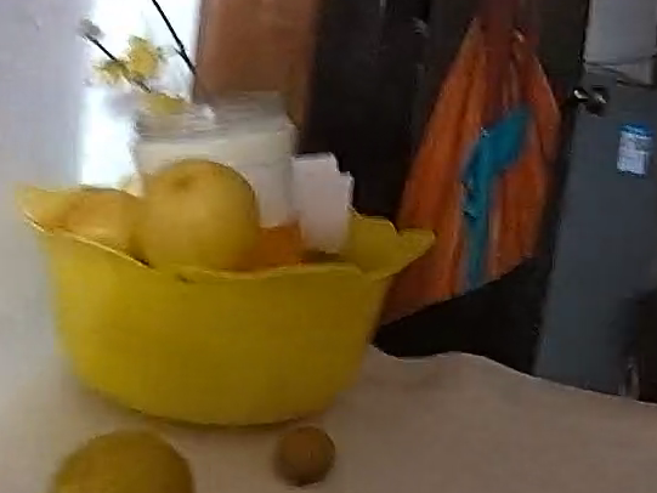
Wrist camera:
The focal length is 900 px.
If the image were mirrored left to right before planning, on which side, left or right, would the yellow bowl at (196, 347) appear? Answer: Right
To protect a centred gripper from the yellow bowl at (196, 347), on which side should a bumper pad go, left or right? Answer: Left
